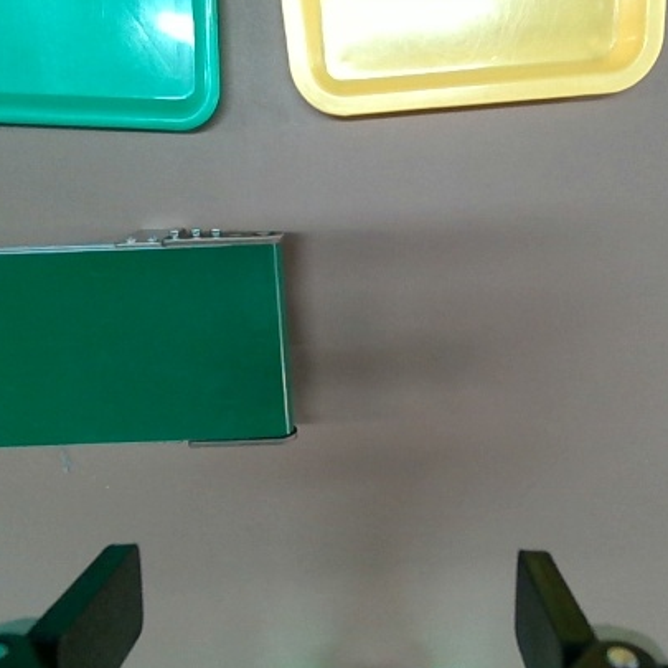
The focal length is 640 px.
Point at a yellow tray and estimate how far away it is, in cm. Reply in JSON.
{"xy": [399, 20], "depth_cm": 46.1}
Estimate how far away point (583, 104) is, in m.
0.483
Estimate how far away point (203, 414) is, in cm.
48.1
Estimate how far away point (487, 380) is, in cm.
55.2
